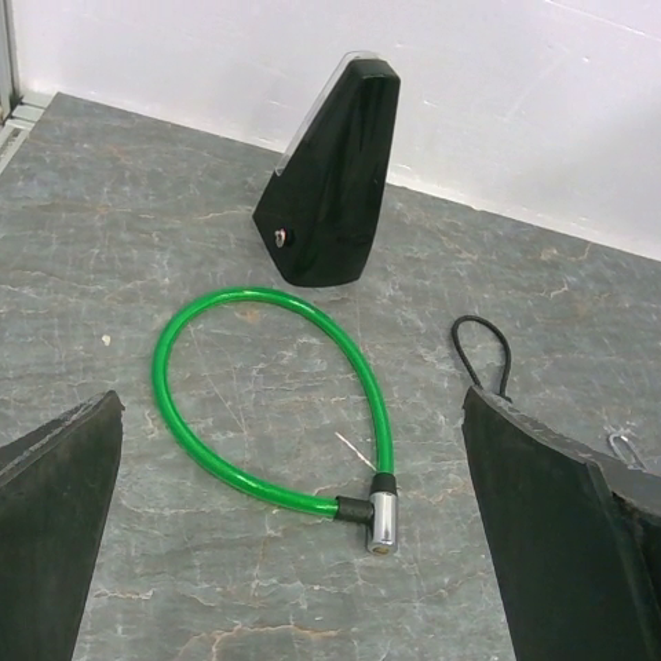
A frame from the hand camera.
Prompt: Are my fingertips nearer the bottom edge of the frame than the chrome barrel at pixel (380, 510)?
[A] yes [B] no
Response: [B]

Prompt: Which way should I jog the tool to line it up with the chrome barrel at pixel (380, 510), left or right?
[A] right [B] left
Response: [A]

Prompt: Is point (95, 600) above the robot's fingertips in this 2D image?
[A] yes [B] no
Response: [B]

